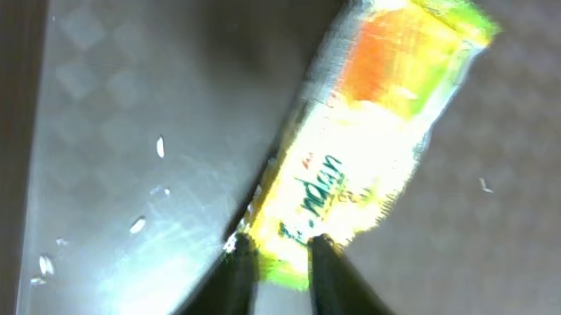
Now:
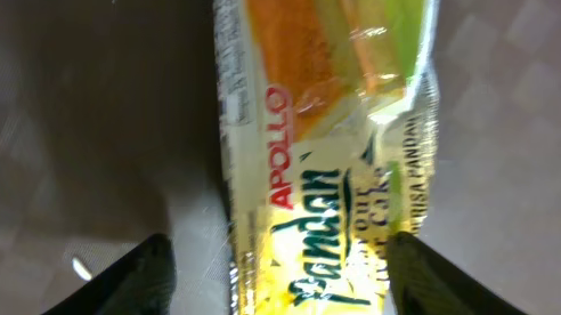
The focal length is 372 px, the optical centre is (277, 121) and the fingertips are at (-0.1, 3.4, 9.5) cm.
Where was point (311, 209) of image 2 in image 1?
[318, 179]
